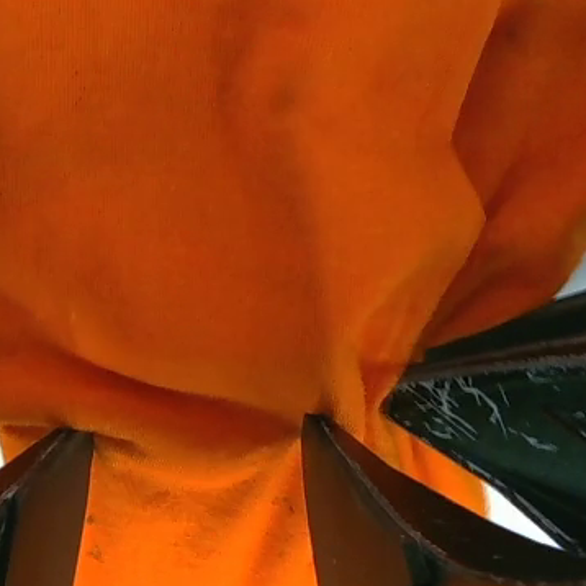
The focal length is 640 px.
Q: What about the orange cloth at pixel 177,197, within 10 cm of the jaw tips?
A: Yes.
